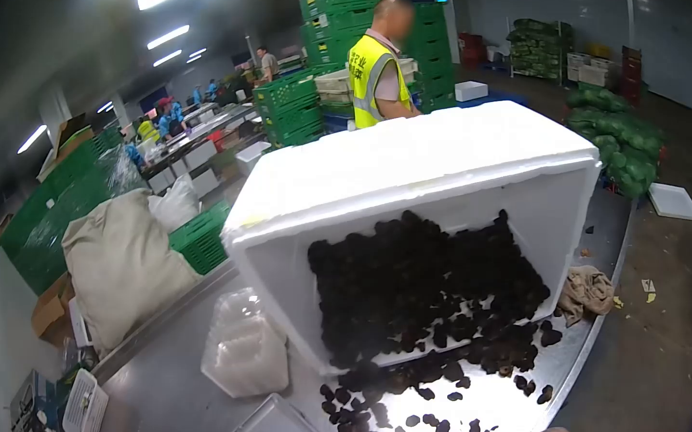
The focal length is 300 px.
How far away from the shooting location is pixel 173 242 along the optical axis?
1.97 metres

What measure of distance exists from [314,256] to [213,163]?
3.60m

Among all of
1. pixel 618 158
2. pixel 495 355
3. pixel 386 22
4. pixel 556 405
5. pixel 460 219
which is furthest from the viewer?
pixel 618 158

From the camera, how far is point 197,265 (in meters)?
1.89

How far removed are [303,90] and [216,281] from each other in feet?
4.77

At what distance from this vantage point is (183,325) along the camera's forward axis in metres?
0.92

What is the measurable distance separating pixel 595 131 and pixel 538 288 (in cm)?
248.3

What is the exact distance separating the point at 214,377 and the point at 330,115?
5.439 feet

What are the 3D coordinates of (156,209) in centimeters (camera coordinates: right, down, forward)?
(-164.1, -8.3, 217.3)

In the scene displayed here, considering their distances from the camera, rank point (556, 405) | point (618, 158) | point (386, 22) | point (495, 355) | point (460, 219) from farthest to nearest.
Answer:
1. point (618, 158)
2. point (386, 22)
3. point (460, 219)
4. point (495, 355)
5. point (556, 405)

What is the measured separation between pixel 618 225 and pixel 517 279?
61.8 cm

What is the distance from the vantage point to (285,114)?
1.92 m

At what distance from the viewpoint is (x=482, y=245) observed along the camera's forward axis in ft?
2.34

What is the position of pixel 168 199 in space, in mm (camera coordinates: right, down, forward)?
(-1541, -159, 2222)

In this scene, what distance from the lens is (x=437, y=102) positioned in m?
2.95

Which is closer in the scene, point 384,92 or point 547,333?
point 547,333

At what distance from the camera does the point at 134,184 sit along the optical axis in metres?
1.99

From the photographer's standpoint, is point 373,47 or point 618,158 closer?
point 373,47

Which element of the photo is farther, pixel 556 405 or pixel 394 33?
pixel 394 33

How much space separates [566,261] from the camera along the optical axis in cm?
45.9

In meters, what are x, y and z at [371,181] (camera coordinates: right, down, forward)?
(0.033, -0.045, 0.386)

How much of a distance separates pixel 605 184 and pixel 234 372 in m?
2.69

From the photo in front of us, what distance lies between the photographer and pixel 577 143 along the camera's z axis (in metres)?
0.35
